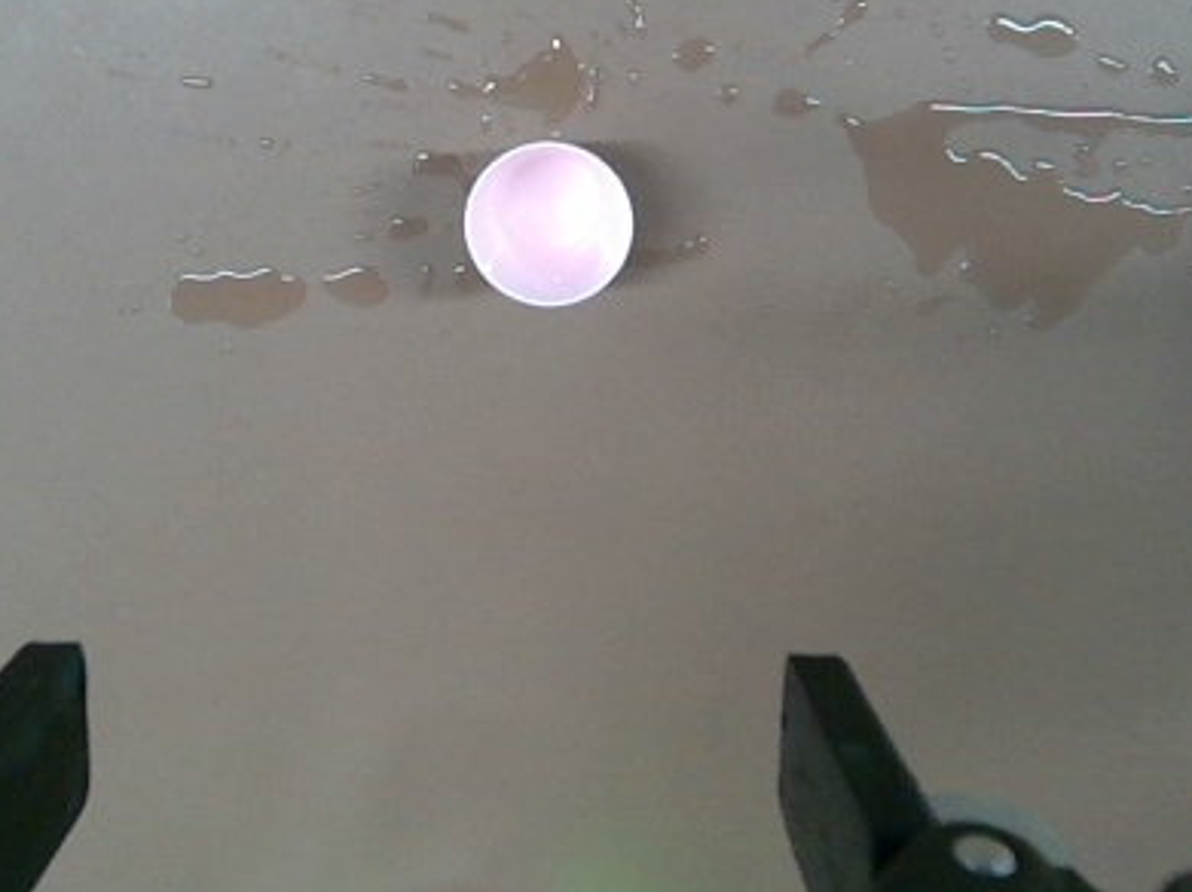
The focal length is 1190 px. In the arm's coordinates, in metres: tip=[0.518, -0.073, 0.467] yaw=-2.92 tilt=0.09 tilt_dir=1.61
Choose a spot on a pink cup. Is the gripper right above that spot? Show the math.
Pink cup: at (551, 227)
Spot straight below the gripper: (503, 255)
Offset right in the image ~ 0.023 m
Offset up in the image ~ 0.010 m
Image right, in the arm's axes = (cos(yaw), sin(yaw)) = (cos(-2.92), sin(-2.92)) = (-0.976, -0.220)
Image up, in the arm's axes = (-sin(yaw), cos(yaw)) = (0.220, -0.976)
Move = offset right * image right + offset up * image up = 0.023 * (-0.976, -0.220) + 0.010 * (0.220, -0.976) = (-0.020, -0.015) m
New position = tip + move = (0.518, -0.073) + (-0.020, -0.015) = (0.498, -0.088) m
Length of the move = sqrt((-0.020)**2 + (-0.015)**2) = 0.025 m
Lined up (within 0.02 m)? 0.025 >= 0.02, so no
